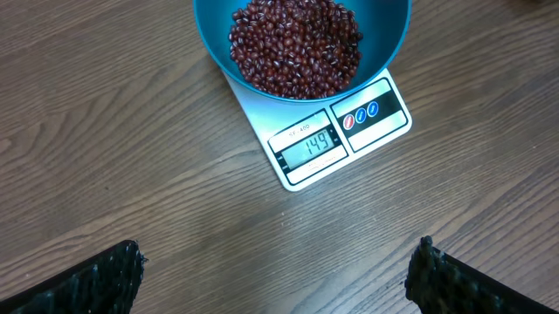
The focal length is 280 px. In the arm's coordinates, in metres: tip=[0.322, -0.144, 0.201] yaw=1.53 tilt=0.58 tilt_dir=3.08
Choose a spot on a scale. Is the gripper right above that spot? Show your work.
Scale: at (383, 119)
Where the gripper would land: (276, 213)
Error right in the picture ≈ 0.109 m
Error up in the picture ≈ 0.098 m
Picture right, in the arm's axes = (cos(yaw), sin(yaw)) = (cos(1.53), sin(1.53)) = (0.041, 0.999)
Picture up, in the arm's axes = (-sin(yaw), cos(yaw)) = (-0.999, 0.041)
Move = error right × picture right + error up × picture up = 0.109 × (0.041, 0.999) + 0.098 × (-0.999, 0.041) = (-0.093, 0.113) m
New position = tip + move = (0.322, -0.144) + (-0.093, 0.113) = (0.229, -0.031) m
Length of the move = √((-0.093)² + 0.113²) = 0.146 m
Lined up (within 0.02 m)? 0.146 ≥ 0.02, so no
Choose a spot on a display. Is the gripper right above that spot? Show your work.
Display: at (307, 143)
Where the gripper would land: (276, 213)
Error right in the picture ≈ 0.031 m
Error up in the picture ≈ 0.071 m
Picture right, in the arm's axes = (cos(yaw), sin(yaw)) = (cos(1.53), sin(1.53)) = (0.041, 0.999)
Picture up, in the arm's axes = (-sin(yaw), cos(yaw)) = (-0.999, 0.041)
Move = error right × picture right + error up × picture up = 0.031 × (0.041, 0.999) + 0.071 × (-0.999, 0.041) = (-0.070, 0.034) m
New position = tip + move = (0.322, -0.144) + (-0.070, 0.034) = (0.252, -0.110) m
Length of the move = √((-0.070)² + 0.034²) = 0.078 m
Lined up (within 0.02 m)? 0.078 ≥ 0.02, so no
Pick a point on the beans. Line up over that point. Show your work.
Beans: at (293, 44)
Where the gripper would land: (276, 213)
Error right in the picture ≈ 0.013 m
Error up in the picture ≈ 0.155 m
Picture right, in the arm's axes = (cos(yaw), sin(yaw)) = (cos(1.53), sin(1.53)) = (0.041, 0.999)
Picture up, in the arm's axes = (-sin(yaw), cos(yaw)) = (-0.999, 0.041)
Move = error right × picture right + error up × picture up = 0.013 × (0.041, 0.999) + 0.155 × (-0.999, 0.041) = (-0.154, 0.019) m
New position = tip + move = (0.322, -0.144) + (-0.154, 0.019) = (0.168, -0.125) m
Length of the move = √((-0.154)² + 0.019²) = 0.155 m
Lined up to begin with (within 0.02 m)? 0.155 ≥ 0.02, so no
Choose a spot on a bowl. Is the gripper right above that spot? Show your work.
Bowl: at (394, 25)
Where the gripper would land: (276, 213)
Error right in the picture ≈ 0.095 m
Error up in the picture ≈ 0.157 m
Picture right, in the arm's axes = (cos(yaw), sin(yaw)) = (cos(1.53), sin(1.53)) = (0.041, 0.999)
Picture up, in the arm's axes = (-sin(yaw), cos(yaw)) = (-0.999, 0.041)
Move = error right × picture right + error up × picture up = 0.095 × (0.041, 0.999) + 0.157 × (-0.999, 0.041) = (-0.153, 0.101) m
New position = tip + move = (0.322, -0.144) + (-0.153, 0.101) = (0.169, -0.043) m
Length of the move = √((-0.153)² + 0.101²) = 0.183 m
Lined up (within 0.02 m)? 0.183 ≥ 0.02, so no
